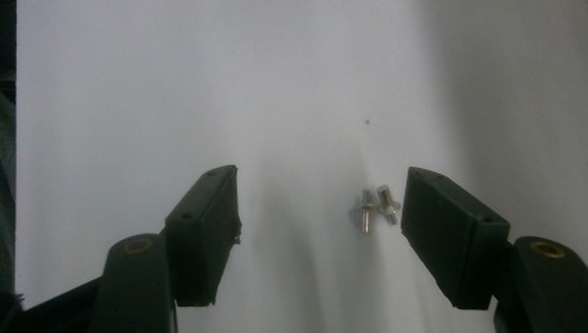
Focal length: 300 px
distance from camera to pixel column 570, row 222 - 13.1 cm
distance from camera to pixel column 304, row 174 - 12.6 cm
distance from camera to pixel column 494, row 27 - 14.3 cm
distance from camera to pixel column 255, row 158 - 12.6 cm
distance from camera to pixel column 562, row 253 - 6.3 cm
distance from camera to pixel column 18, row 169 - 11.9 cm
